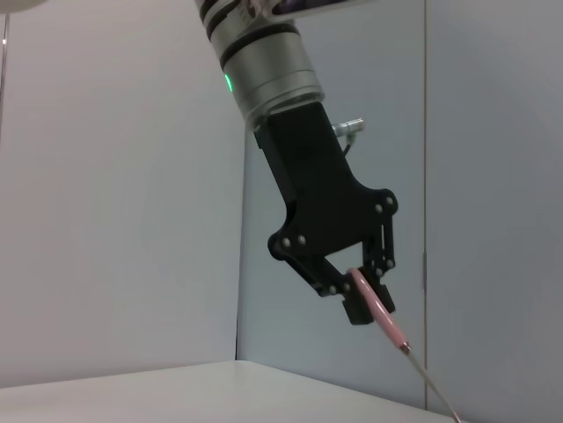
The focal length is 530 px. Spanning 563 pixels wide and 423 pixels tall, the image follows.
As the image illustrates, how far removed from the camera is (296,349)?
86.3 cm

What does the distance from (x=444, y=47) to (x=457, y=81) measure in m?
0.056

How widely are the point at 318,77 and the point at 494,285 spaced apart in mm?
446

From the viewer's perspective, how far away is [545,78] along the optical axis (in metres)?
0.610

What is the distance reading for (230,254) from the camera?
3.199ft

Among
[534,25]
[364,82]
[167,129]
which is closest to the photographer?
[534,25]

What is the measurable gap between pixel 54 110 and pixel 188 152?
22.3cm

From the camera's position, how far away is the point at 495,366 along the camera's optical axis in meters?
0.622

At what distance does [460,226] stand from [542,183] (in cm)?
11.0

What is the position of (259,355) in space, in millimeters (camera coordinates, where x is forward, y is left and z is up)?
(928, 49, -248)

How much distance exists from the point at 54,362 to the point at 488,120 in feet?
2.233

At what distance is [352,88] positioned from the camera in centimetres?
82.8

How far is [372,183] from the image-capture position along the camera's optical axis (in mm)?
781

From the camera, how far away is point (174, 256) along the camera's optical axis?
905 mm

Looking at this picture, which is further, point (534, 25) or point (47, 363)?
point (47, 363)

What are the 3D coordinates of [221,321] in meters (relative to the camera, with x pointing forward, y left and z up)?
(0.954, 0.118, -0.194)

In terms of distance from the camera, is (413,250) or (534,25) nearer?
(534,25)

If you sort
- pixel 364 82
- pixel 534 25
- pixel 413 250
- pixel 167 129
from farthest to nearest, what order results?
1. pixel 167 129
2. pixel 364 82
3. pixel 413 250
4. pixel 534 25

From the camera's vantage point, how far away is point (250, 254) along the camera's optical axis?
0.972 meters

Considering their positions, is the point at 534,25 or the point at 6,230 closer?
the point at 534,25

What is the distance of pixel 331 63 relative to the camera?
2.849 ft

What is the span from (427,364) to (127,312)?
464 mm

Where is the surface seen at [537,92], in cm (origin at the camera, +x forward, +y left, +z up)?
(61.6, -28.6, 13.7)
